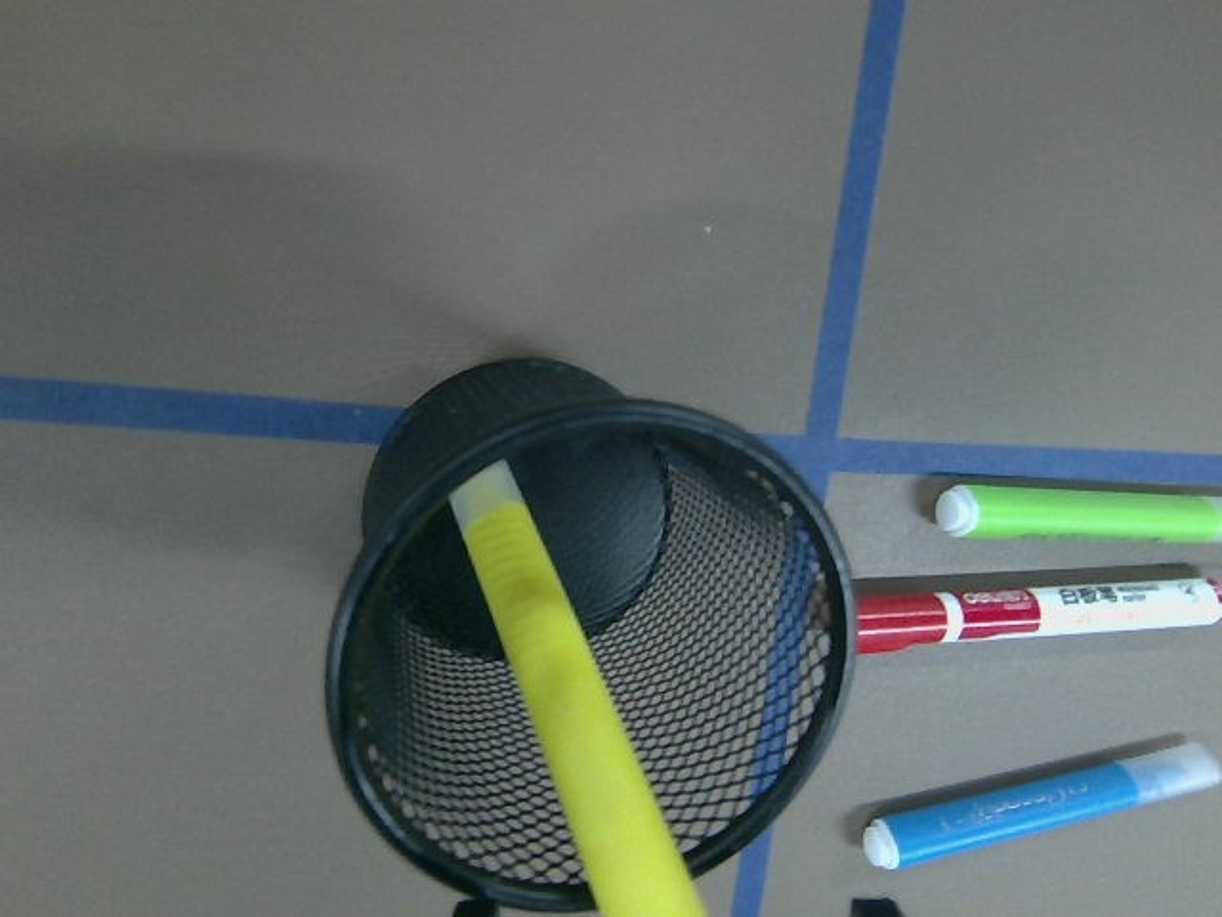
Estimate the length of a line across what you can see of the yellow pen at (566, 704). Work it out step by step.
Real size ≈ 1.3 cm
Edges: (532, 720), (605, 688)
Size in pixels = √((605 - 532)² + (720 - 688)²) = 80 px
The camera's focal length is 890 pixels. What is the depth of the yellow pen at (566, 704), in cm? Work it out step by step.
Distance = focal length × real size / size in pixels = 890 × 1.3 / 80 = 14.5 cm
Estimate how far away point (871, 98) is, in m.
0.235
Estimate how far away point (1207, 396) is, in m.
0.282
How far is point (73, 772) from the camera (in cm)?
21.7
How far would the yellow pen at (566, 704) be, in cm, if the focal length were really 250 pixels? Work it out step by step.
Distance = focal length × real size / size in pixels = 250 × 1.3 / 80 = 4.1 cm
